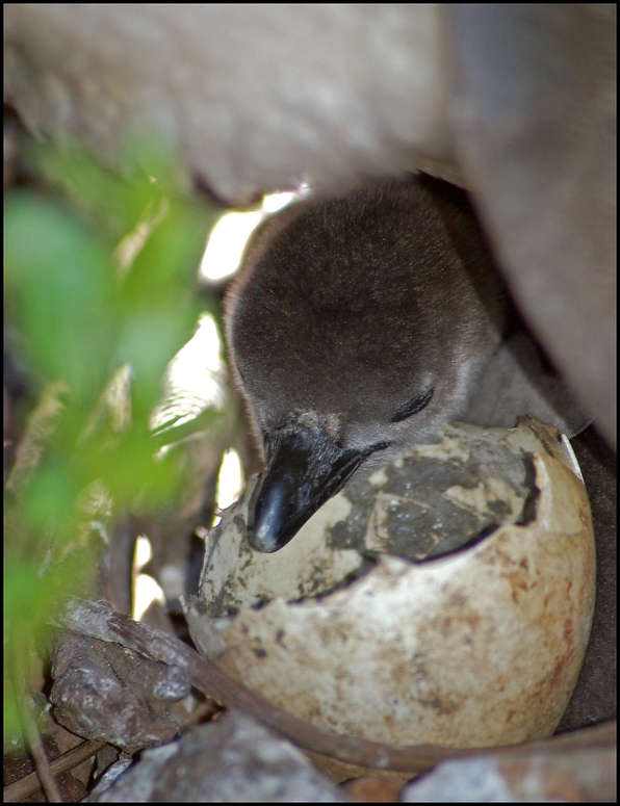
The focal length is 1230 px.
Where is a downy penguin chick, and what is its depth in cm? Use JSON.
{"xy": [357, 338], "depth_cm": 18.4}
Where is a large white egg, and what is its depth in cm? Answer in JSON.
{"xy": [416, 615], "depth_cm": 15.5}
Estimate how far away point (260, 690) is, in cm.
15.9
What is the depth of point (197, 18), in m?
0.135
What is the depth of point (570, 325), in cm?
13.8
